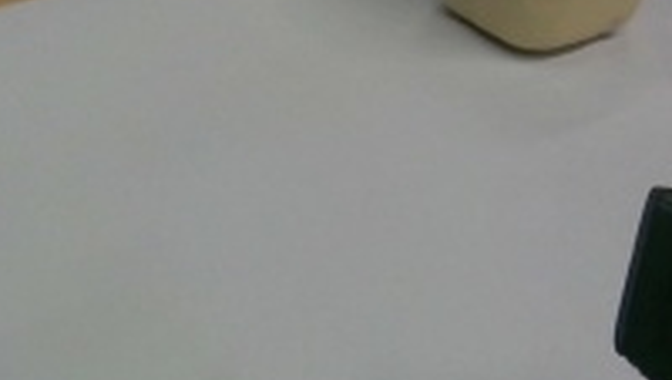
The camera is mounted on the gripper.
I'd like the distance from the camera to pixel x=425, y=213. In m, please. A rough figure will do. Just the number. 0.29
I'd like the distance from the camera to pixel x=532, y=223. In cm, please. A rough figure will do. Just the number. 30
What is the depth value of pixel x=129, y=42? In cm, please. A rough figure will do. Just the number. 38
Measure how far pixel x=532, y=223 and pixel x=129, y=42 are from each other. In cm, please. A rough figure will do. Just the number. 22
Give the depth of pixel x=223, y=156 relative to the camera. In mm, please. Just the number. 311
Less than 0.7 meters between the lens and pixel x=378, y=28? yes
